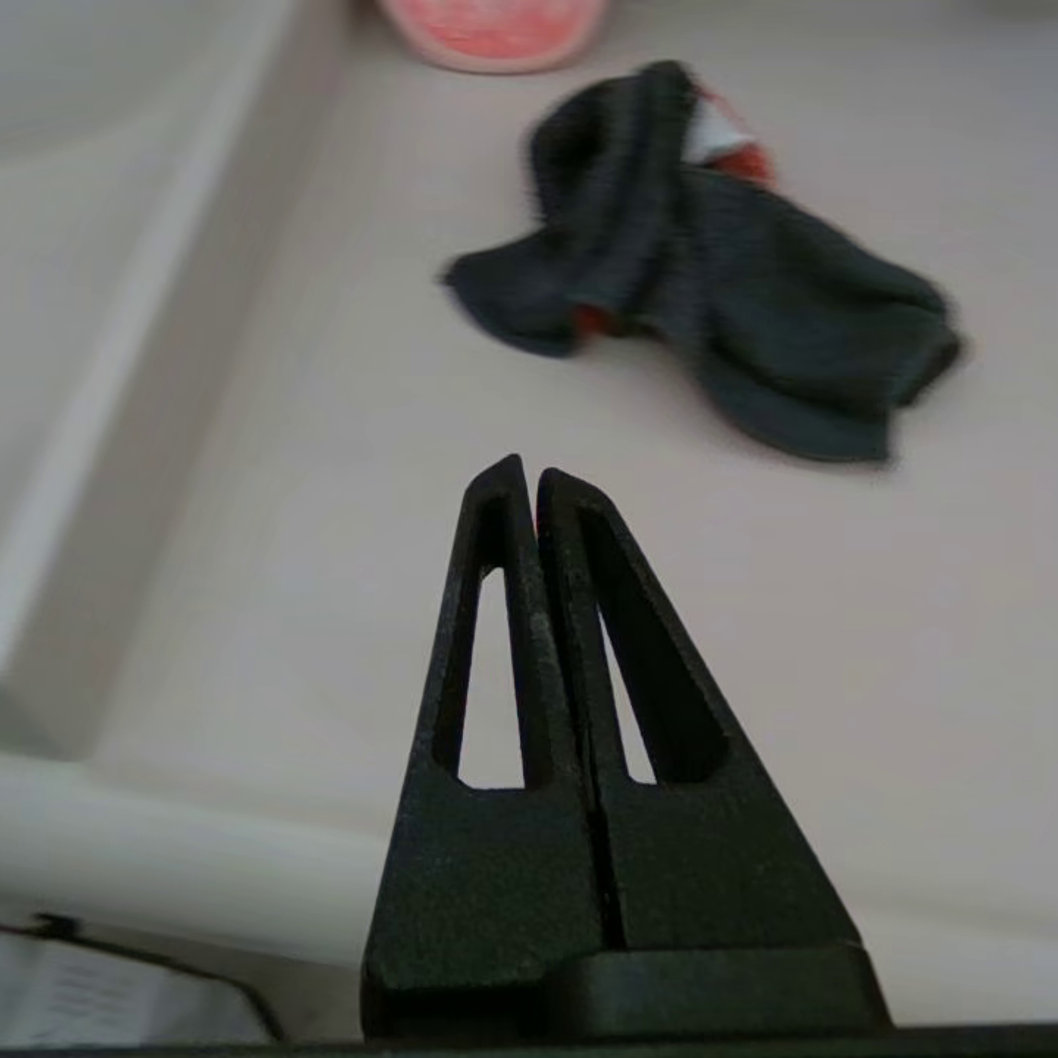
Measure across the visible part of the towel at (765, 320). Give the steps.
Actual size ≈ 16.7 cm
Opposite edges: (526, 160), (900, 411)
Size in the image = sqrt((900 - 526)^2 + (411 - 160)^2) = 450 px
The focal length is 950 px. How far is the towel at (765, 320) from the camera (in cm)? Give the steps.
Distance = focal length * actual size / size in the image = 950 * 16.7 / 450 = 35.3 cm
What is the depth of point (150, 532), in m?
0.301
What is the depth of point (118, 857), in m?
0.266
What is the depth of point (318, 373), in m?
0.348
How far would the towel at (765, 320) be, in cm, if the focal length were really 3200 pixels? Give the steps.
Distance = focal length * actual size / size in the image = 3200 * 16.7 / 450 = 118.8 cm
